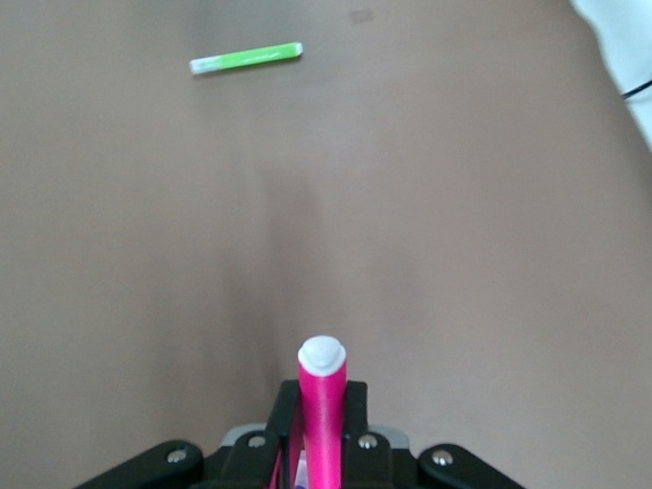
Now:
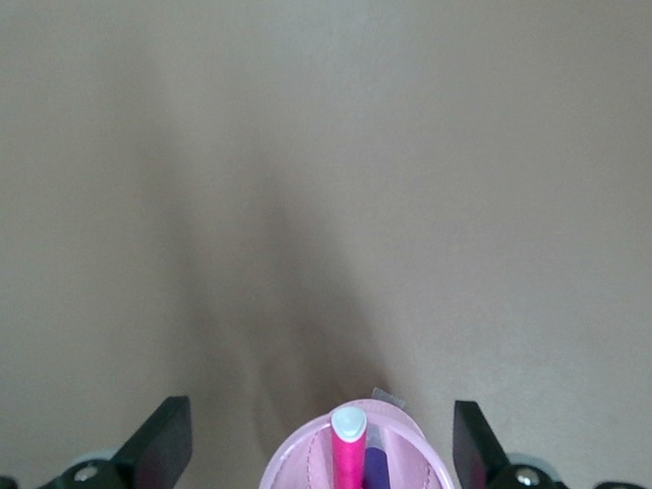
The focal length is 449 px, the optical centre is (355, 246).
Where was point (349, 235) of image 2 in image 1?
[309, 321]
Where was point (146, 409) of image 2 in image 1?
[133, 443]
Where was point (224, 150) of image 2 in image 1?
[222, 245]
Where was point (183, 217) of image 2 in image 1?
[183, 293]
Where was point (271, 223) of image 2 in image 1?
[251, 306]
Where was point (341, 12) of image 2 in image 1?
[323, 152]
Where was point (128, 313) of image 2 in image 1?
[130, 364]
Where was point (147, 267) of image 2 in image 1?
[150, 329]
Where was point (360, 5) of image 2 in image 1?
[337, 149]
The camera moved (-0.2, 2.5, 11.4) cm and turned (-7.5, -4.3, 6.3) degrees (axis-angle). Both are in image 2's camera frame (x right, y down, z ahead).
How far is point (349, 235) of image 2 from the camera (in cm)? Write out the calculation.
In image 1: (309, 321)
Lens distortion: small
With the camera's turn undone = (309, 321) rotated by (7.5, 4.3, -6.3) degrees = (348, 264)
Shift in y = 264 - 235 = 29 px
Pixels from centre = 264 - 246 = 18 px
Depth = (focal length × move down - pixels from centre × move ahead) / shift = (449 × 2.5 - 18 × 11.4) / 29 = (1122.5 - 205.2) / 29 = 917.3 / 29 = 31.6 cm
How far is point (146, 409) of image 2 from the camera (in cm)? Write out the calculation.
In image 1: (133, 443)
Lens distortion: small
With the camera's turn undone = (133, 443) rotated by (7.5, 4.3, -6.3) degrees = (201, 391)
Shift in x = 201 - 146 = 55 px
Pixels from centre = 201 - 355 = -154 px
Depth = (focal length × move right - pixels from centre × move ahead) / shift = (449 × (-0.2) - (-154) × 11.4) / 55 = (-89.8 - (-1755.6)) / 55 = 1665.8 / 55 = 30.3 cm
